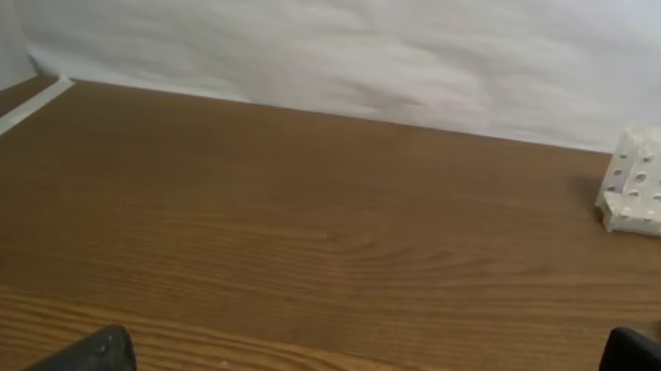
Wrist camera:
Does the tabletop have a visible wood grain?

Yes, wood grain is visible on it.

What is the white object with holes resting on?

On the brown table

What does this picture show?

A mostly empty brown wood-grain table in front of a white backdrop, with a white object full of holes at the right edge and dark gripper tips in the bottom corners.

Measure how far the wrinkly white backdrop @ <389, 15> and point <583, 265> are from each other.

34.4 centimetres.

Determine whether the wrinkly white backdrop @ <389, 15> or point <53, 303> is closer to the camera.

Point <53, 303>.

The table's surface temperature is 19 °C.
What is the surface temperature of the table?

The table's surface temperature is 19 °C.

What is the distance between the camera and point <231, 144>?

55.7 centimetres.

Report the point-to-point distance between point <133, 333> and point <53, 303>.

6.6 centimetres.

